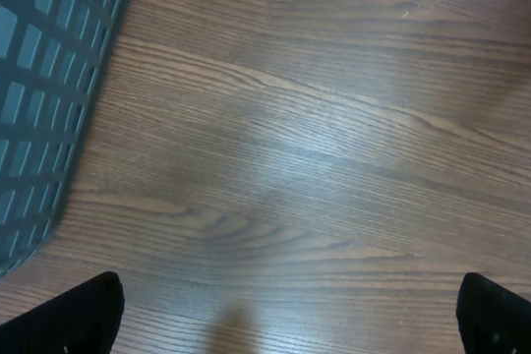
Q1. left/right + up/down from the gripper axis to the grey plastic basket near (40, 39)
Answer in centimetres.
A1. 15.5 centimetres left, 6.3 centimetres up

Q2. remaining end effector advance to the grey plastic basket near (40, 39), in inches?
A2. about 5.8 inches

